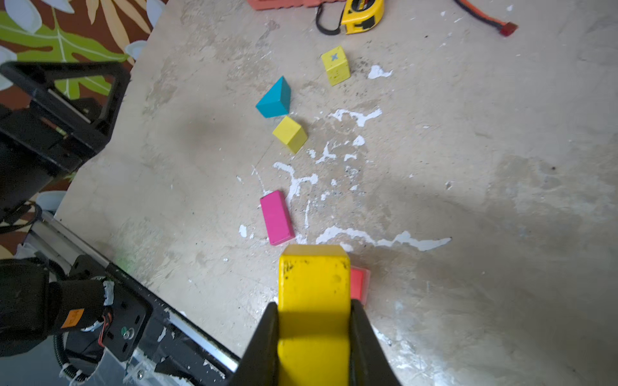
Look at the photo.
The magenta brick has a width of 33 mm.
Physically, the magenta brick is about 62 mm in length.
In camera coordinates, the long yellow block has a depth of 87 mm.
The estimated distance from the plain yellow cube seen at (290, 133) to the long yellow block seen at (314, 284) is 221 mm.
